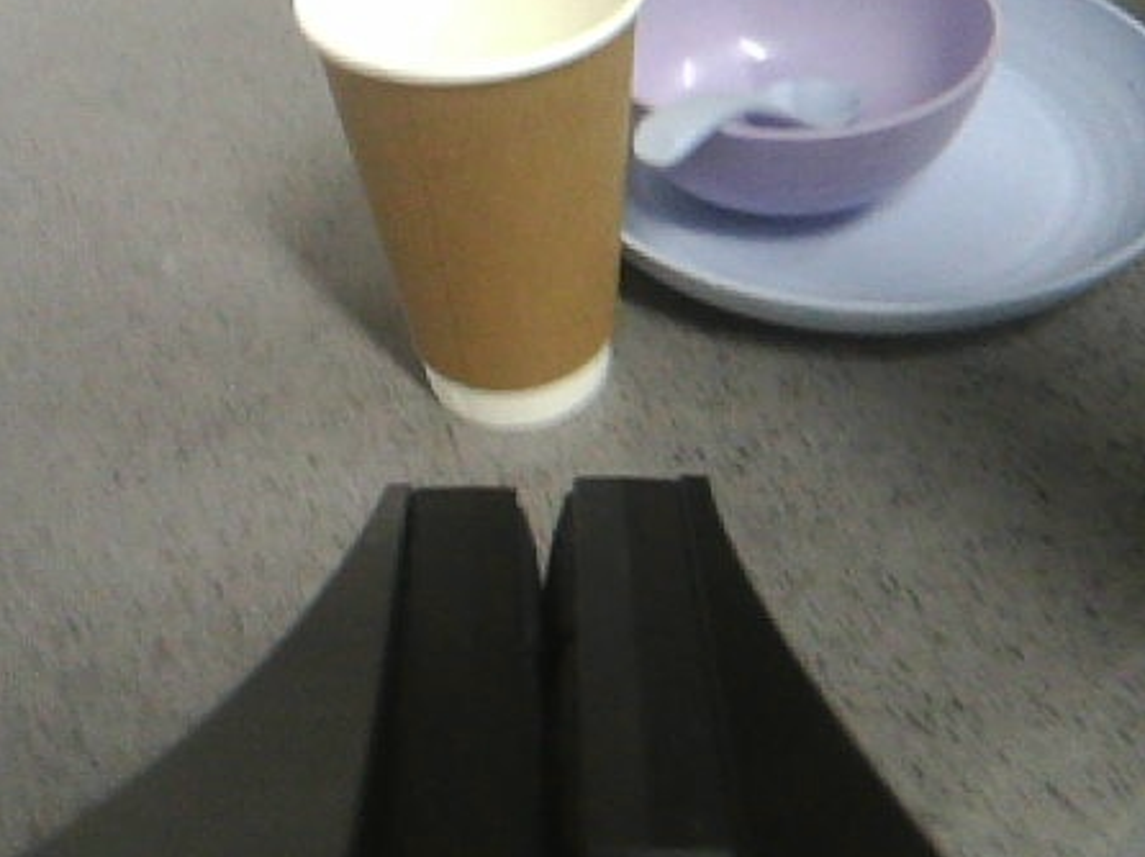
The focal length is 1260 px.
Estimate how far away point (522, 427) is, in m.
0.376
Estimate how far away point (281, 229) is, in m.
0.462
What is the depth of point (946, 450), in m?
0.356
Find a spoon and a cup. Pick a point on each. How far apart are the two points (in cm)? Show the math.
Spoon: at (684, 121), depth ≈ 36.4 cm
Cup: at (465, 19), depth ≈ 36.2 cm
Gap in the image plane ≈ 6.9 cm
Depth gap = 36.4 - 36.2 = 0.2 cm
Straight-line distance = √(gap in the image plane² + depth gap²) = √(6.9² + 0.2²) = 6.9 cm
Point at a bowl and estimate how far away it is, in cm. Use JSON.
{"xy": [758, 6], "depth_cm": 48.4}
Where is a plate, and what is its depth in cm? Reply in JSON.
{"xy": [1076, 162], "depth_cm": 44.4}
